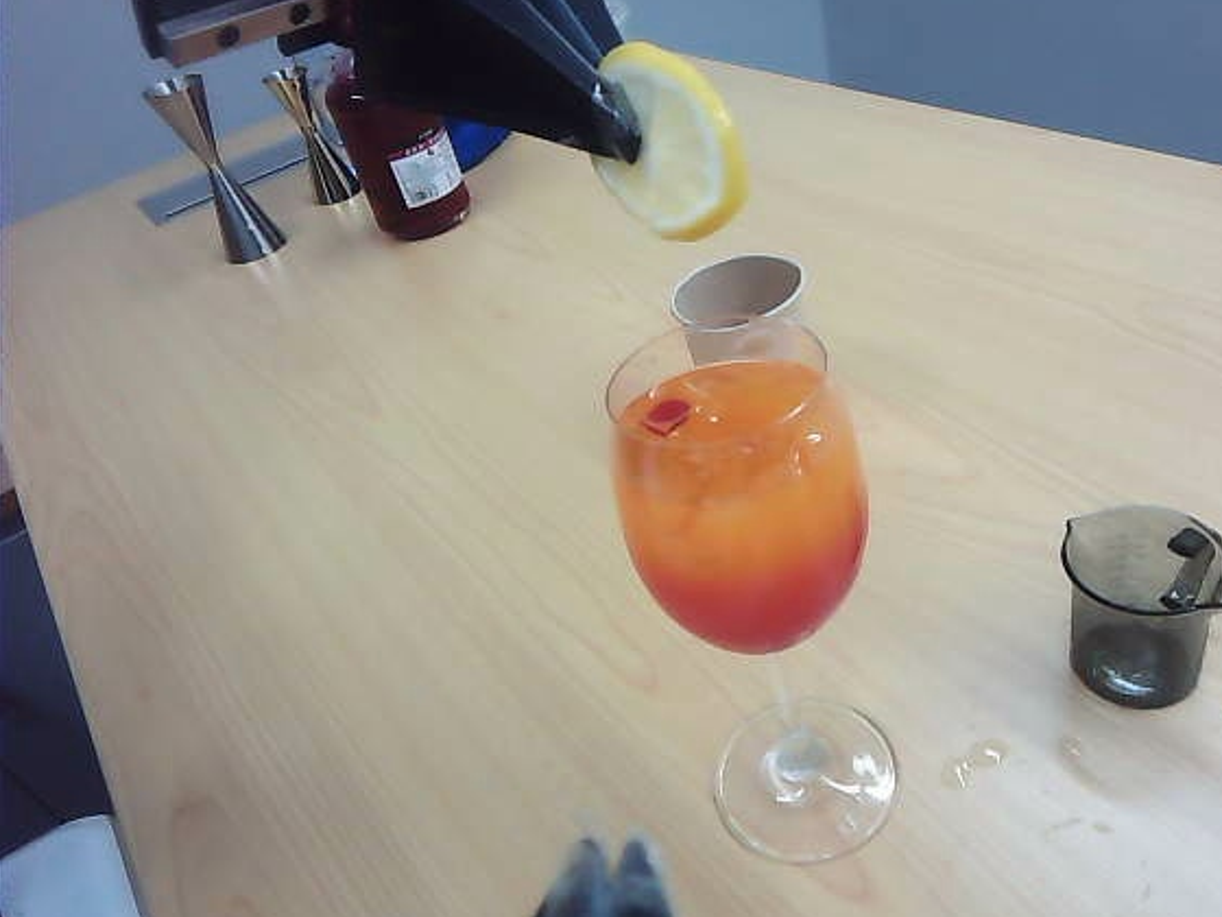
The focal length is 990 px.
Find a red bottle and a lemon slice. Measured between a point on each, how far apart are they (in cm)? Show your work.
Red bottle: pixel (398, 147), depth: about 84.8 cm
Lemon slice: pixel (684, 186), depth: about 26.0 cm
Offset across the image: about 32.7 cm
Depth offset = 84.8 - 26.0 = 58.8 cm
Distance = sqrt(offset across the image^2 + depth offset^2) = sqrt(32.7^2 + 58.8^2) = 67.3 cm
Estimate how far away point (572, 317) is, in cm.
74.1
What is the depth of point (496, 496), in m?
0.59
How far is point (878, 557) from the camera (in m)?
0.49
